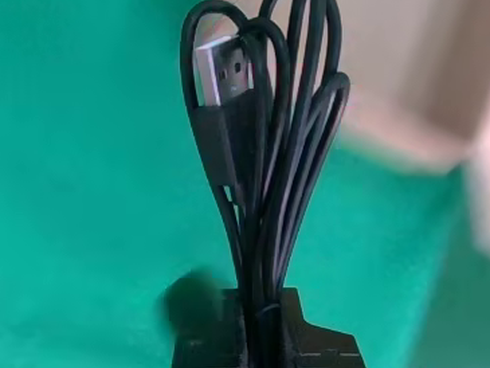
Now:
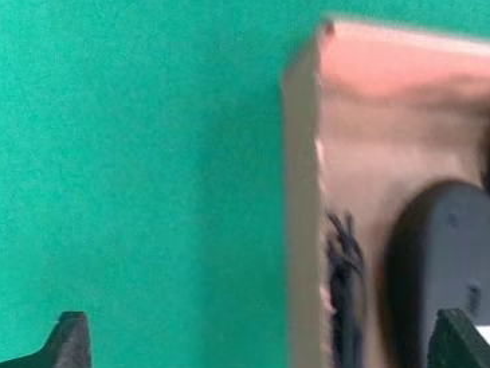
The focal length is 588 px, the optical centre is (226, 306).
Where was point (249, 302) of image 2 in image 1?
out of view
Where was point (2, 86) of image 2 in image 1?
out of view
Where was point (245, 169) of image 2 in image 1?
out of view
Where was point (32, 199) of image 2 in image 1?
out of view
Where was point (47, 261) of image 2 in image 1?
out of view
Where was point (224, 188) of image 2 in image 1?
out of view
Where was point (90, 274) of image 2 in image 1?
out of view
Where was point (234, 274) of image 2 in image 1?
out of view
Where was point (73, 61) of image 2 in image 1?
out of view
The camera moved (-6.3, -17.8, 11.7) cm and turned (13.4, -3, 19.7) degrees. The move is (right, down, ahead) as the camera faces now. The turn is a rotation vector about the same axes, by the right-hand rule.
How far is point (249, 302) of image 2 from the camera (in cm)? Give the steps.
Same point in image 1: out of view, so can't triangulate
Estimated depth ≈ 26.4 cm
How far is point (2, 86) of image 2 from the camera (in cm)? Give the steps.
Same point in image 1: out of view, so can't triangulate
Estimated depth ≈ 24.7 cm
